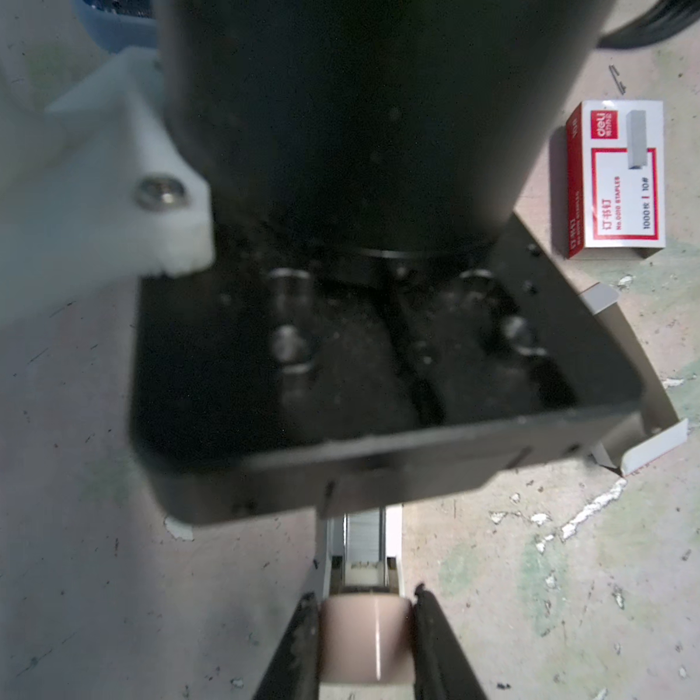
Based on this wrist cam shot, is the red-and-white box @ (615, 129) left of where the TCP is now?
no
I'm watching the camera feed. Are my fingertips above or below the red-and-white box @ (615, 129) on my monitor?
below
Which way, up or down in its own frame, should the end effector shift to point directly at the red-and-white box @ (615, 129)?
up
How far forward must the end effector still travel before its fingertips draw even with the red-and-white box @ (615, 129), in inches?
4.1 inches
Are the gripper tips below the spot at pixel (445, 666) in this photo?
no
